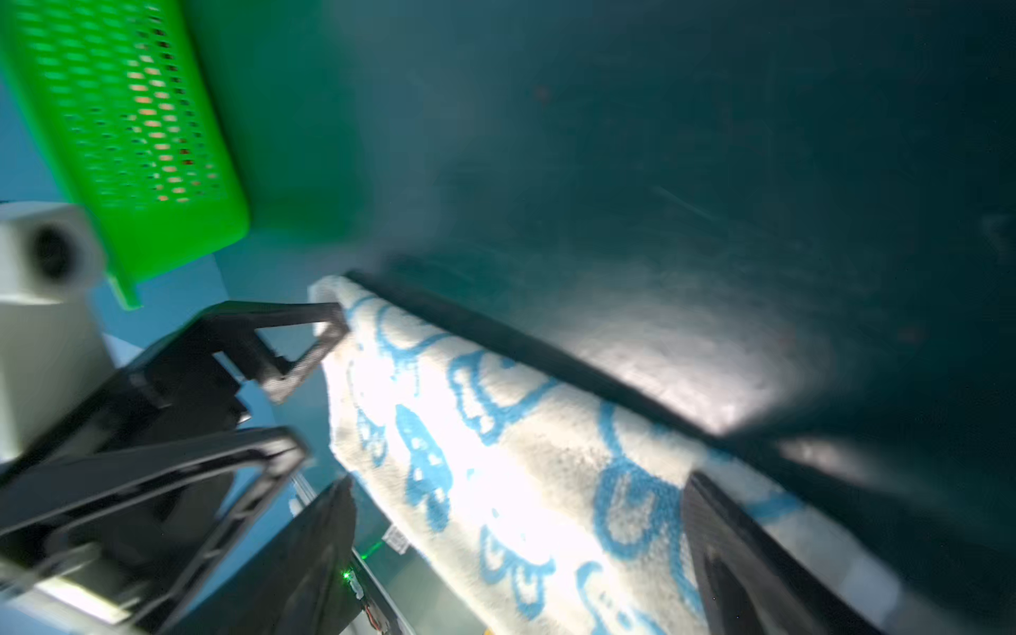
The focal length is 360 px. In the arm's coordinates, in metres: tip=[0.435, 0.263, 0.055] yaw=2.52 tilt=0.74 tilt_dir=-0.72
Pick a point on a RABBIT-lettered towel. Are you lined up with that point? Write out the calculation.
RABBIT-lettered towel: pixel (527, 483)
Spot straight below the gripper: (567, 436)
Gap right in the picture: about -0.011 m
Gap up in the picture: about -0.023 m
Picture right, in the arm's axes = (cos(yaw), sin(yaw)) = (cos(2.52), sin(2.52)) = (-0.813, 0.582)
Picture up, in the arm's axes = (-sin(yaw), cos(yaw)) = (-0.582, -0.813)
Move = gap right * picture right + gap up * picture up = -0.011 * (-0.813, 0.582) + (-0.023) * (-0.582, -0.813) = (0.022, 0.012) m
Goal = tip + move = (0.435, 0.263) + (0.022, 0.012) = (0.457, 0.275) m
Distance to move = sqrt(0.022^2 + 0.012^2) = 0.025 m
Lined up (within 0.02 m)? 0.025 >= 0.02, so no
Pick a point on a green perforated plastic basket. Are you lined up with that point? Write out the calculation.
Green perforated plastic basket: pixel (100, 64)
Spot straight below the gripper: (567, 436)
Gap right in the picture: about -0.335 m
Gap up in the picture: about 0.123 m
Picture right, in the arm's axes = (cos(yaw), sin(yaw)) = (cos(2.52), sin(2.52)) = (-0.813, 0.582)
Picture up, in the arm's axes = (-sin(yaw), cos(yaw)) = (-0.582, -0.813)
Move = gap right * picture right + gap up * picture up = -0.335 * (-0.813, 0.582) + 0.123 * (-0.582, -0.813) = (0.201, -0.295) m
Goal = tip + move = (0.435, 0.263) + (0.201, -0.295) = (0.636, -0.032) m
Distance to move = sqrt(0.201^2 + (-0.295)^2) = 0.357 m
Lined up (within 0.02 m)? 0.357 >= 0.02, so no
